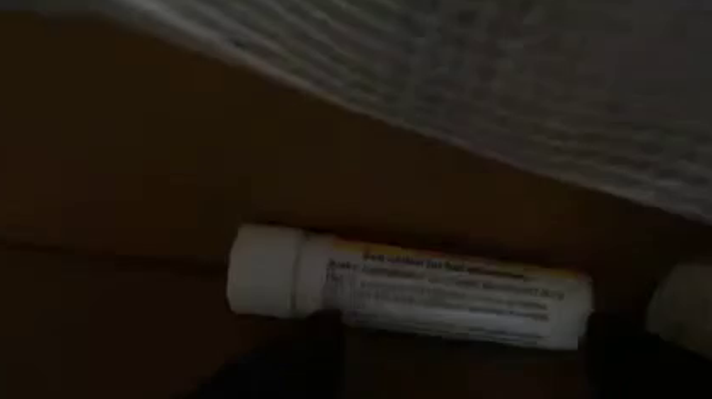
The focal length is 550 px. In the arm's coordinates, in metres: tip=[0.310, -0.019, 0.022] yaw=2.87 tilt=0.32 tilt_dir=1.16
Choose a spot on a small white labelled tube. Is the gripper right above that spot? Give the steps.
Small white labelled tube: pixel (406, 289)
Where the gripper would land: (469, 329)
Error right in the image: about -0.013 m
Error up in the image: about 0.008 m
Image right, in the arm's axes = (cos(yaw), sin(yaw)) = (cos(2.87), sin(2.87)) = (-0.963, 0.268)
Image up, in the arm's axes = (-sin(yaw), cos(yaw)) = (-0.268, -0.963)
Move = error right * image right + error up * image up = -0.013 * (-0.963, 0.268) + 0.008 * (-0.268, -0.963) = (0.010, -0.011) m
Target = tip + move = (0.310, -0.019) + (0.010, -0.011) = (0.320, -0.030) m
Distance to move = sqrt(0.010^2 + (-0.011)^2) = 0.015 m
Lined up (within 0.02 m)? 0.015 < 0.02, so yes
